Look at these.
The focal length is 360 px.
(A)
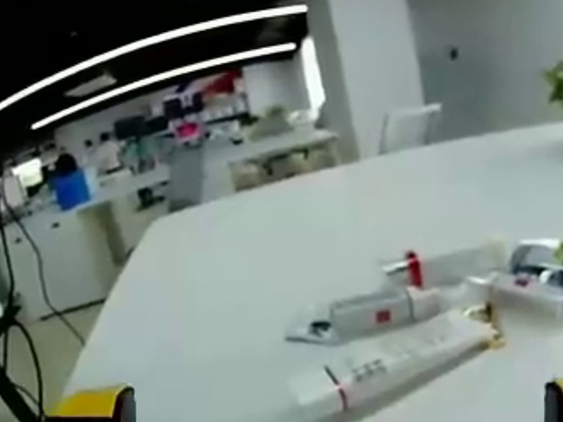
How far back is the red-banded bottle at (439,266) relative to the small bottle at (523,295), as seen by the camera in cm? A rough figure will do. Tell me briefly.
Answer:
10 cm more distance.
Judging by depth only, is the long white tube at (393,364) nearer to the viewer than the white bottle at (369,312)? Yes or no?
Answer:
Yes.
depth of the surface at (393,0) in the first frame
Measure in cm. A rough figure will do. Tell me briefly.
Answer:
About 246 cm.
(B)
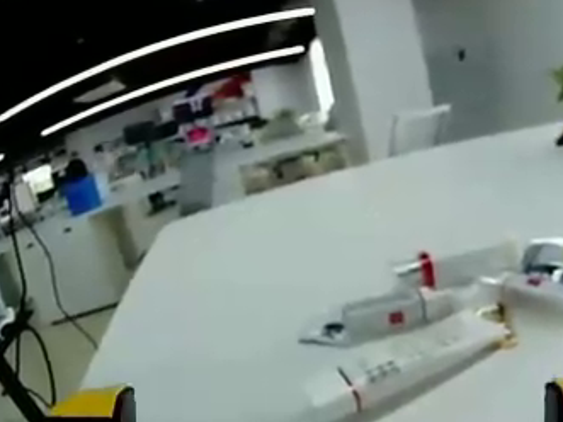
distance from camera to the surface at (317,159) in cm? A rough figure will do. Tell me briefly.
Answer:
That's 386 cm.
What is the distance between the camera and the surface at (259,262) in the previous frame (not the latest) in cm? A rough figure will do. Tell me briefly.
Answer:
Around 58 cm.
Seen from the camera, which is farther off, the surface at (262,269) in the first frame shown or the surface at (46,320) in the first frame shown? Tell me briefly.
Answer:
the surface at (46,320) in the first frame shown
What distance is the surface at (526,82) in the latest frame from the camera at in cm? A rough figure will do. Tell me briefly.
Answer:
Its depth is about 213 cm.
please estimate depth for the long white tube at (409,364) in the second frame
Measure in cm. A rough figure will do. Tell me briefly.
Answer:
I'd say 25 cm.
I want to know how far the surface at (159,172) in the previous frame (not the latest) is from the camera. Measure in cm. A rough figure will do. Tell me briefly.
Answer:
It's about 272 cm away.
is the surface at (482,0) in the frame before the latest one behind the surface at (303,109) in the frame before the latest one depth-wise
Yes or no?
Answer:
No.
